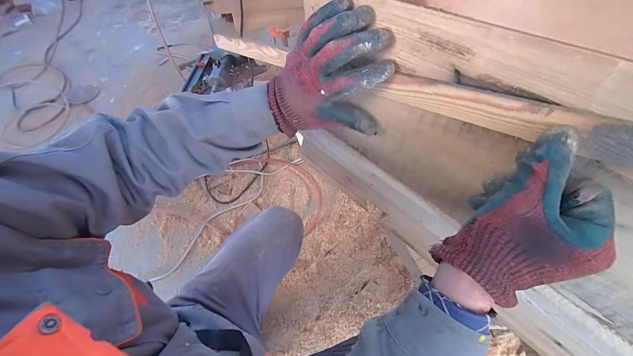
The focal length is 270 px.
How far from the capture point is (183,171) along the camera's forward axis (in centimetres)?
35.9

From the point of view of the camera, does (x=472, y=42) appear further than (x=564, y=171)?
Yes

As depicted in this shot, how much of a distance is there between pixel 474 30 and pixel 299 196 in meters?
0.929

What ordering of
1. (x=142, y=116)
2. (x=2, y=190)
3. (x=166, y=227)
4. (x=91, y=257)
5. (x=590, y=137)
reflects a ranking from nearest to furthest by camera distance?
(x=590, y=137) < (x=2, y=190) < (x=91, y=257) < (x=142, y=116) < (x=166, y=227)

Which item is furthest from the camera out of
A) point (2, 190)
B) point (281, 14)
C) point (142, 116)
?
point (281, 14)

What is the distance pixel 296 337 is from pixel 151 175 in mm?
715

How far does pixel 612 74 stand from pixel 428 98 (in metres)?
0.126

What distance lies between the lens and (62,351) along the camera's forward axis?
18.4 cm

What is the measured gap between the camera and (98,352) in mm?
199

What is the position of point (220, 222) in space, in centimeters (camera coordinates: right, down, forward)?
(-37.6, 17.4, 105.6)

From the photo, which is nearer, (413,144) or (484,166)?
(484,166)

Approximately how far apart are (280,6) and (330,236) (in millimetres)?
793

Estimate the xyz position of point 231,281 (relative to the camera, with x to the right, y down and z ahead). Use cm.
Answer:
(-19.4, 23.7, 61.7)

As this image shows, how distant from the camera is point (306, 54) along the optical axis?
30.1 centimetres

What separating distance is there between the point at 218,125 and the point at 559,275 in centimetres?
37.1

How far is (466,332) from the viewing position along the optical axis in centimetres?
21.3

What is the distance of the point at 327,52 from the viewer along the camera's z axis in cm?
27.9

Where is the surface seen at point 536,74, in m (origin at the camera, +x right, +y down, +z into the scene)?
(0.167, -0.078, 0.205)

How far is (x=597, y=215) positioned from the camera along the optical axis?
0.192 m

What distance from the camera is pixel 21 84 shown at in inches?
58.54

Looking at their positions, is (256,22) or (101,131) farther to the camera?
(256,22)

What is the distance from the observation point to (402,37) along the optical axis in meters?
0.265

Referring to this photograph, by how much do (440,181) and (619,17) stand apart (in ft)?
0.635
